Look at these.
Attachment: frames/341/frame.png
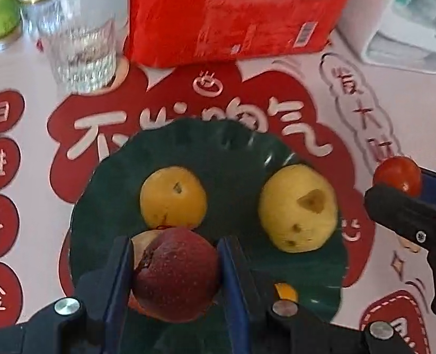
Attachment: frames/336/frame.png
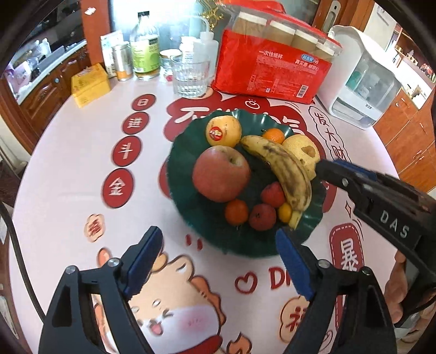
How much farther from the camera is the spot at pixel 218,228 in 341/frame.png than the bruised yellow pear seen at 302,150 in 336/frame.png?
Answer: 2.9 in
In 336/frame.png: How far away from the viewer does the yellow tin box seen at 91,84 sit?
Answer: Roughly 10.5 in
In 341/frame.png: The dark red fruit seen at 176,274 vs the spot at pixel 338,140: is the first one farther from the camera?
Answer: No
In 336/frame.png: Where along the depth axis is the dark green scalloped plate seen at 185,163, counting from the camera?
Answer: Roughly 8.7 in
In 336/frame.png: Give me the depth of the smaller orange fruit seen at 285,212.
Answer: Roughly 7.8 in
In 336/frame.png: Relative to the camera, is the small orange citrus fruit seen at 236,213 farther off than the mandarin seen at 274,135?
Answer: No
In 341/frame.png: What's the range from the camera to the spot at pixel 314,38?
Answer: Roughly 15.8 in
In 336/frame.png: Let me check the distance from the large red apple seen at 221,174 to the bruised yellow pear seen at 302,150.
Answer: Roughly 5.0 in
